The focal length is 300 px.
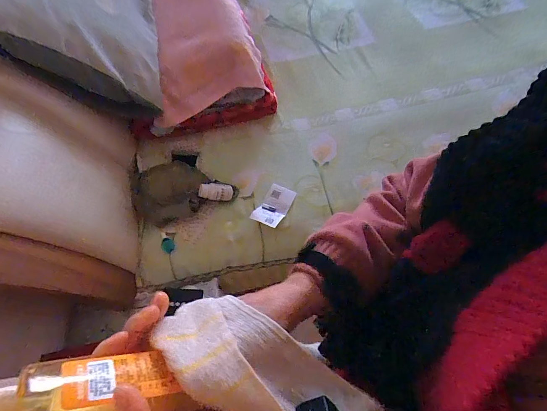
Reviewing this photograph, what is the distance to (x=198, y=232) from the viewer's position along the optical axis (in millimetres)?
796

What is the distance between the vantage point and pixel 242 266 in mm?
806

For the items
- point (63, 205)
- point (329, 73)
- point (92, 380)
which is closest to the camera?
point (92, 380)

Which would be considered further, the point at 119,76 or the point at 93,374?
the point at 119,76

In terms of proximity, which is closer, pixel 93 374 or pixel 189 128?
pixel 93 374

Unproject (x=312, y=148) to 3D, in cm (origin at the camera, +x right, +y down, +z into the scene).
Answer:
(11.6, -16.8, 88.0)

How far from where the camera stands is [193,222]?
80.4cm

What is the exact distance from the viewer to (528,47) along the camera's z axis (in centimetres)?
111.3

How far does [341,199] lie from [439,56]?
67.9cm

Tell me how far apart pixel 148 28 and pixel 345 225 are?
0.803 m

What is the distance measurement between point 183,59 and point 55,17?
0.911 feet

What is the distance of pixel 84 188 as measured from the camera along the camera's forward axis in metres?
0.703

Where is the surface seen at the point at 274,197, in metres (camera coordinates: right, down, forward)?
(0.004, -0.023, 0.836)

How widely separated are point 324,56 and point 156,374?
111.6 cm

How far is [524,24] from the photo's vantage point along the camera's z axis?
1.129m

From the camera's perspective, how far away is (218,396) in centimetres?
20.0

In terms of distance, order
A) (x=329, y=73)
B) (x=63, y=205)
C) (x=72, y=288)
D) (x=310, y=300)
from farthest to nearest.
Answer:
(x=329, y=73), (x=63, y=205), (x=72, y=288), (x=310, y=300)

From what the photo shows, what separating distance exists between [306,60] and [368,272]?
3.125 feet

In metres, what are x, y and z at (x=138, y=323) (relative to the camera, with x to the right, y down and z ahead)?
(-0.098, 0.086, 0.218)

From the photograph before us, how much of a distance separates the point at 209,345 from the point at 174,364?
0.085 ft

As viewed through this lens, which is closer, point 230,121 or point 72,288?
point 72,288

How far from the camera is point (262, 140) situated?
901 mm

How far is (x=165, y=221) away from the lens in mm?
791
